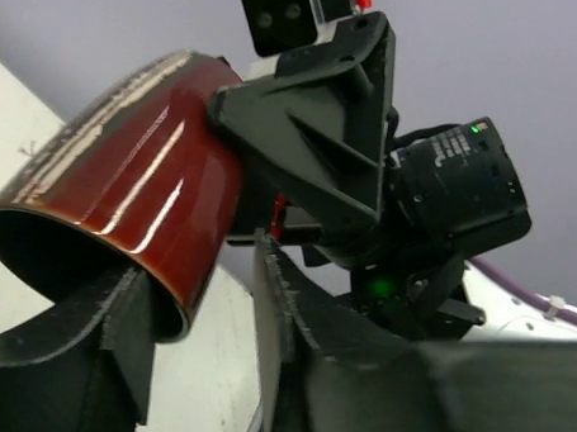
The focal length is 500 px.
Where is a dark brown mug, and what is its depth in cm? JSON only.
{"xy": [135, 181], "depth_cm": 12.5}
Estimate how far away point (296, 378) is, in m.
0.07
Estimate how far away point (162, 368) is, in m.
0.57
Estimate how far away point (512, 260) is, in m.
0.64
